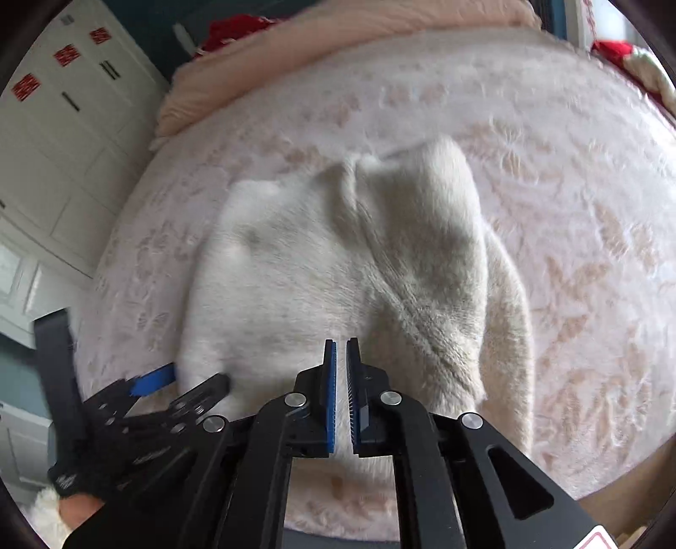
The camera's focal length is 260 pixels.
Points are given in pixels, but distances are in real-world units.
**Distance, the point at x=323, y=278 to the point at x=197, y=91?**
0.995 metres

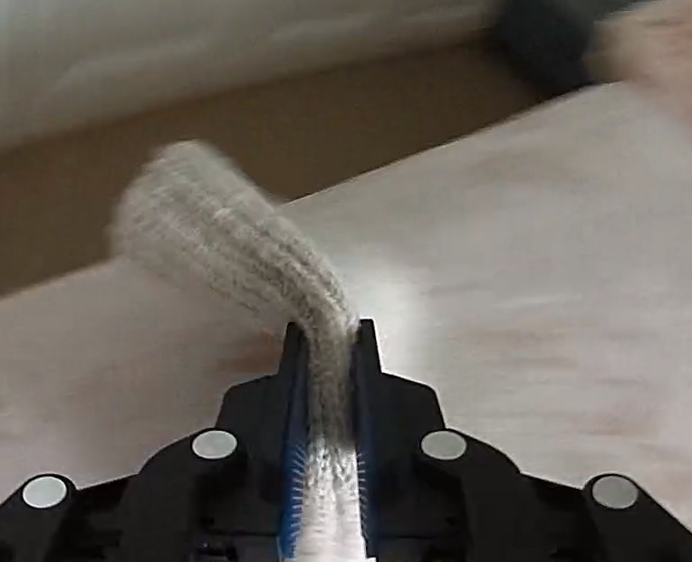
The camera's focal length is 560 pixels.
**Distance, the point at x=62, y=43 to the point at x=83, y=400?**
0.757 metres

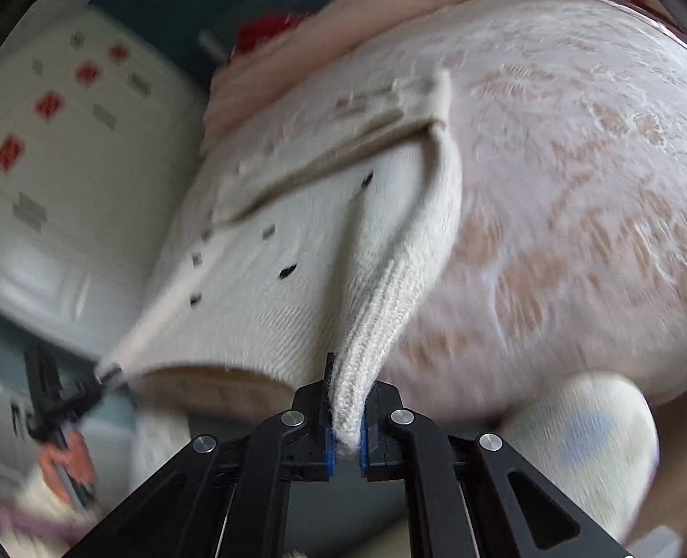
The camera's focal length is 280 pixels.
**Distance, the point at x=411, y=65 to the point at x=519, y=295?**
0.514 metres

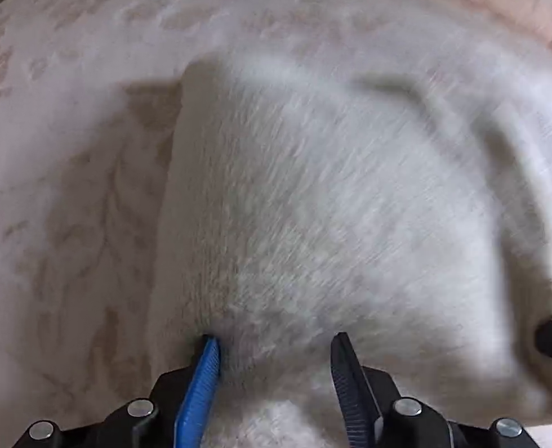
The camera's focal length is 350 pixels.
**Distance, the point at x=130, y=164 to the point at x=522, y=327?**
0.256 metres

